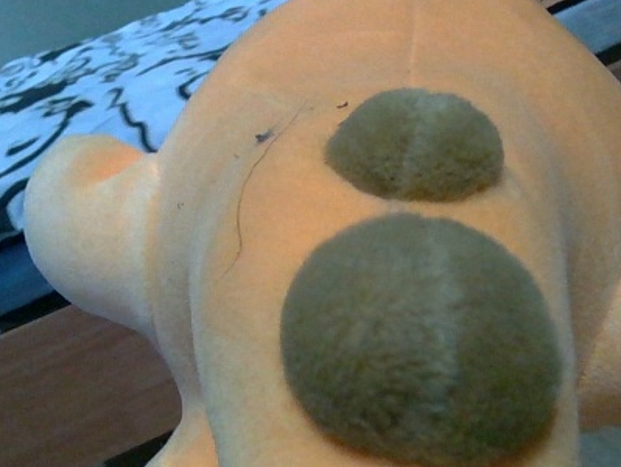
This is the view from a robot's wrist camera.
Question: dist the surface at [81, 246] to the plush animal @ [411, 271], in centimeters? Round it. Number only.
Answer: 10

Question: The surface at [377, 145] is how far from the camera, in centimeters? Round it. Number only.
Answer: 7

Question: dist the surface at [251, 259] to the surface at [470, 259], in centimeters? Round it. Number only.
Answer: 2

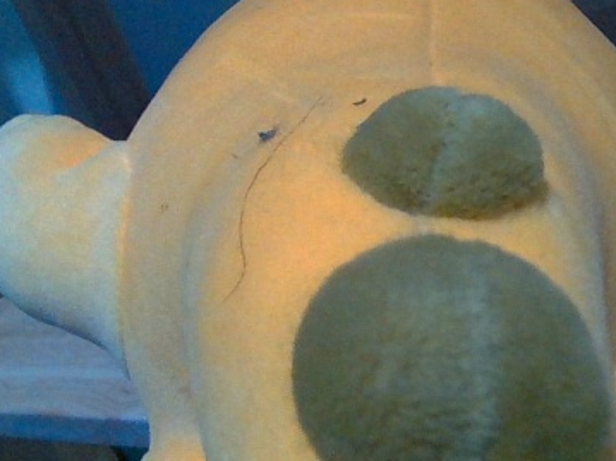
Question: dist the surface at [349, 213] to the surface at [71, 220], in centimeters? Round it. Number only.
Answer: 8

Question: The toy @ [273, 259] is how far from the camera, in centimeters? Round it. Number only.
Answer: 7

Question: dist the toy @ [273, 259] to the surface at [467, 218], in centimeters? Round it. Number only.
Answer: 2

